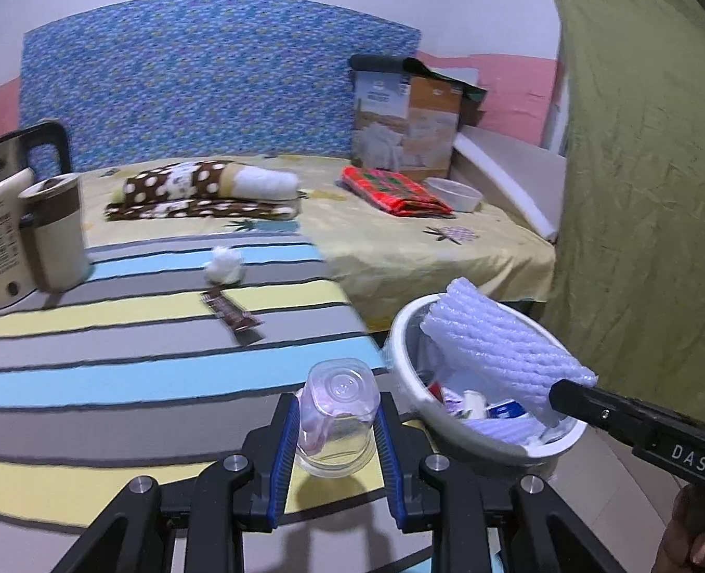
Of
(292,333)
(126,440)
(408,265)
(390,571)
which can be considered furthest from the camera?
(408,265)

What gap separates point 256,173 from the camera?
2.341 feet

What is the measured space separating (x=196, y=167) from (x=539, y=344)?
791 millimetres

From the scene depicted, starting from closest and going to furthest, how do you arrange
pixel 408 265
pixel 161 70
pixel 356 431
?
pixel 356 431 → pixel 408 265 → pixel 161 70

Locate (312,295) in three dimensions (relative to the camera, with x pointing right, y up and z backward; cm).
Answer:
(-4.4, -1.0, -35.6)

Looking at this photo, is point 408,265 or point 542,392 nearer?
point 542,392

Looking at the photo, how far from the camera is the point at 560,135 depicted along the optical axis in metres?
0.979

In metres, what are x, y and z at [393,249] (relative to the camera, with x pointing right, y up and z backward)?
(0.090, 0.082, -0.699)

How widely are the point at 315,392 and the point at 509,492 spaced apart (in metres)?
0.068

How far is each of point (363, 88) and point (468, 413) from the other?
4.581ft

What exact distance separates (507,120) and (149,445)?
1505 mm

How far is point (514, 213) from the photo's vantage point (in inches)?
43.25

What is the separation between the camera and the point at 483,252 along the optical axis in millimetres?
806

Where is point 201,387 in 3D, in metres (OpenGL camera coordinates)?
(-0.118, -0.077, -0.222)

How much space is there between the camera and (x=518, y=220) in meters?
1.081

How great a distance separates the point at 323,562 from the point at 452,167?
5.004 feet

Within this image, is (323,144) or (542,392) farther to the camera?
(323,144)

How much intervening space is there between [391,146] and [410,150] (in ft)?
0.268

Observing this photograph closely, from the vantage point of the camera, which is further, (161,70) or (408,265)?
(161,70)

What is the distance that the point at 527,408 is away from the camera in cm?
16.1

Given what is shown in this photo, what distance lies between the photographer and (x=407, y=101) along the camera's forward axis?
1.062 metres

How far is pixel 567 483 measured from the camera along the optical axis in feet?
2.169

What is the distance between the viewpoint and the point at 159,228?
62.2 centimetres
